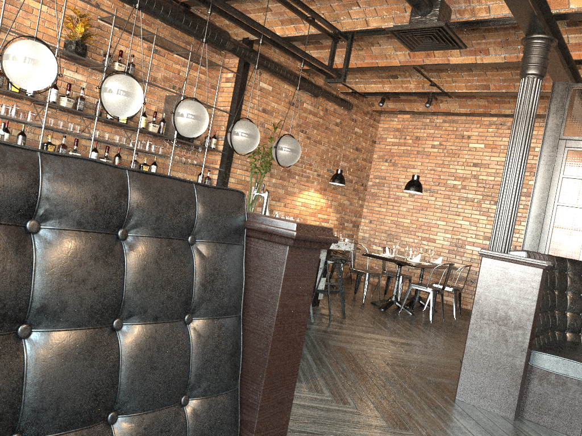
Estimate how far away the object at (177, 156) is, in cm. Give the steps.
Opposite edges: (178, 146), (177, 162)
Actual size ≈ 21.5 cm
Size in pixels = √((178 − 177)² + (162 − 146)²) = 16 px
Focal length ≈ 500 px
Depth = focal length × actual size ÷ size in pixels = 500 × 21.5 ÷ 16 = 671.9 cm
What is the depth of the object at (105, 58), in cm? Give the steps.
Opposite edges: (106, 51), (106, 67)
Actual size ≈ 18.1 cm
Size in pixels = 67 − 51 = 16 px
Depth = focal length × actual size ÷ size in pixels = 500 × 18.1 ÷ 16 = 565.6 cm
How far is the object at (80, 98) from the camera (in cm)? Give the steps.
Opposite edges: (82, 87), (78, 110)
Actual size ≈ 27.1 cm
Size in pixels = √((82 − 78)² + (110 − 87)²) = 23 px
Depth = focal length × actual size ÷ size in pixels = 500 × 27.1 ÷ 23 = 589.1 cm
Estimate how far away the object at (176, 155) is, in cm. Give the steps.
Opposite edges: (179, 147), (174, 163)
Actual size ≈ 22.7 cm
Size in pixels = √((179 − 174)² + (163 − 147)²) = 17 px
Depth = focal length × actual size ÷ size in pixels = 500 × 22.7 ÷ 17 = 667.6 cm
